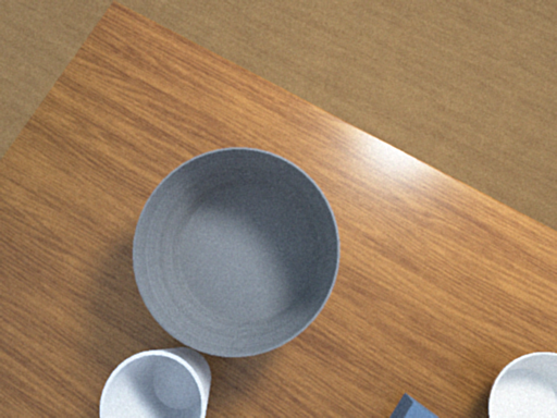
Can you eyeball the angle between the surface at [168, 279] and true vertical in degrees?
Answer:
14°.
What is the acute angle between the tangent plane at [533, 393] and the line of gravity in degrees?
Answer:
90°.
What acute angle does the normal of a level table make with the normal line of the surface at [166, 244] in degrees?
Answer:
76°.
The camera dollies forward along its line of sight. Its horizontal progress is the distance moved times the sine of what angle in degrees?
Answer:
10°.
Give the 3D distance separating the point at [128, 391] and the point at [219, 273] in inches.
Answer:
5.4 in.
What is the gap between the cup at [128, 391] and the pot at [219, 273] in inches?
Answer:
0.5 in.
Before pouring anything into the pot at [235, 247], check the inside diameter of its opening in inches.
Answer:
7.1 in.
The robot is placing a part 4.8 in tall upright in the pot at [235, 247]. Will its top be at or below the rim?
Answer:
No.
